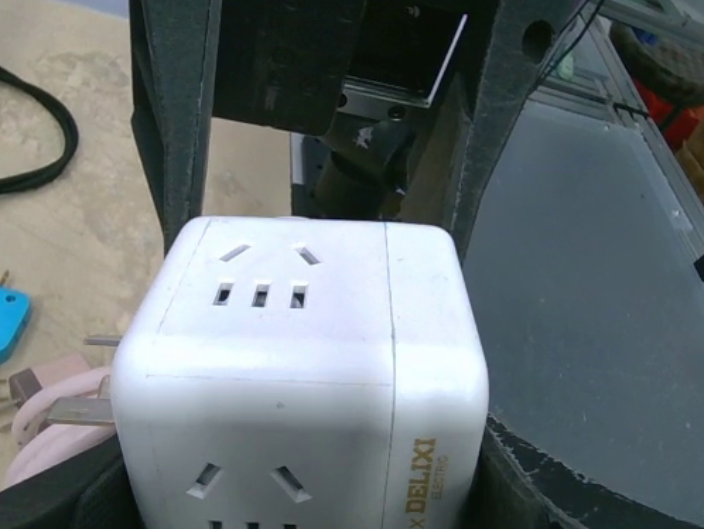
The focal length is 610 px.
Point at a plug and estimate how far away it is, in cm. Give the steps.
Pixel: (301, 364)
Edges: (110, 395), (485, 410)
Size in the image = √((485 - 110)² + (410 - 395)²) = 375 px
Real size ≈ 5.5 cm
Depth = focal length · real size / size in the image = 610 · 5.5 / 375 = 8.9 cm
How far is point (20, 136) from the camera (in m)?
0.505
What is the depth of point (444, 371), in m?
0.090
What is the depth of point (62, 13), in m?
0.619
